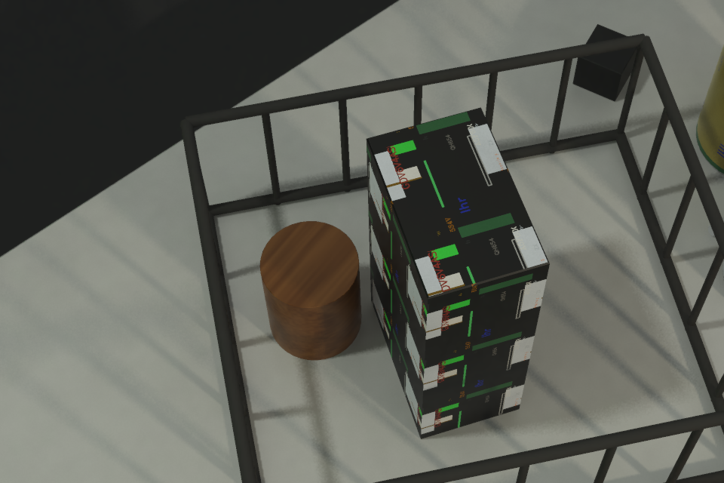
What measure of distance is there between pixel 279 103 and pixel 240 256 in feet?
0.400

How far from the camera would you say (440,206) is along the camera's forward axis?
67.0cm

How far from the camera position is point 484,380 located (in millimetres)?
756

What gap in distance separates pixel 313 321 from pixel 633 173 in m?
0.248

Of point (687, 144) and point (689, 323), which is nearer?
point (687, 144)

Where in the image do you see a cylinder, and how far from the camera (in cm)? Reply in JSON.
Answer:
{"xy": [312, 290], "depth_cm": 77.5}

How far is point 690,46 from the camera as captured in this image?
0.946m

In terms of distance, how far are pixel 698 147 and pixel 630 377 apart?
0.179 m

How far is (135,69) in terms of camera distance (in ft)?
3.561

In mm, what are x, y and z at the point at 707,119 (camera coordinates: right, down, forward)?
(224, -79, 872)

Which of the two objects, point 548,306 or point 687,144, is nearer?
point 687,144

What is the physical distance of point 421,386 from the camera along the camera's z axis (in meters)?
0.740

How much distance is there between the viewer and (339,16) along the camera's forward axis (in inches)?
48.36

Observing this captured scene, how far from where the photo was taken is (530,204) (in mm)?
884

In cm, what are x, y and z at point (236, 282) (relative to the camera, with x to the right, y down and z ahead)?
(-8.0, 2.6, 86.0)

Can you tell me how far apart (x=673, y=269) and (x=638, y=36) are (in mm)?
149

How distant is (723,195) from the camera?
0.885 meters

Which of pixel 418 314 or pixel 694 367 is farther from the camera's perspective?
pixel 694 367
